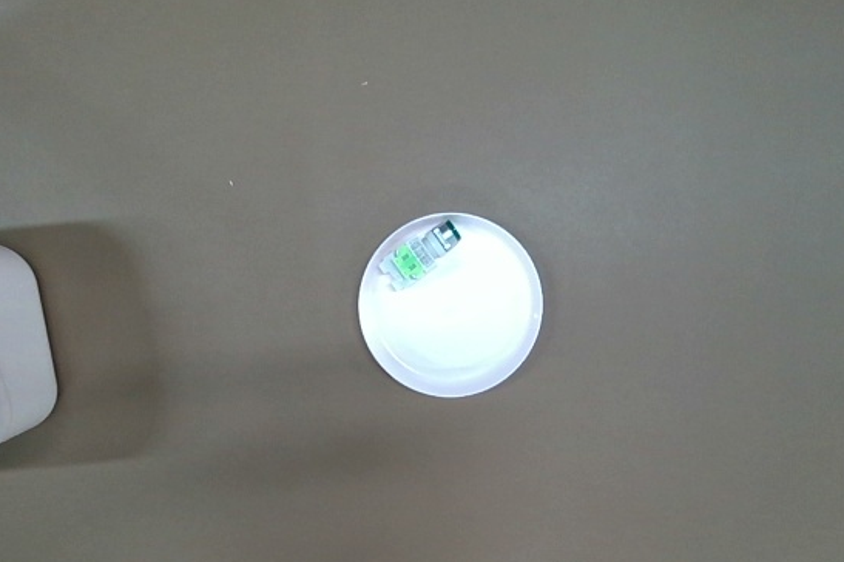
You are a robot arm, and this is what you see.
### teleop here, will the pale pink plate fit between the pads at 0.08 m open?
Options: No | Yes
No

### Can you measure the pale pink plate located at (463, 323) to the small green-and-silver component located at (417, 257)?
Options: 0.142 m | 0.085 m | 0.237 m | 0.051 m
0.085 m

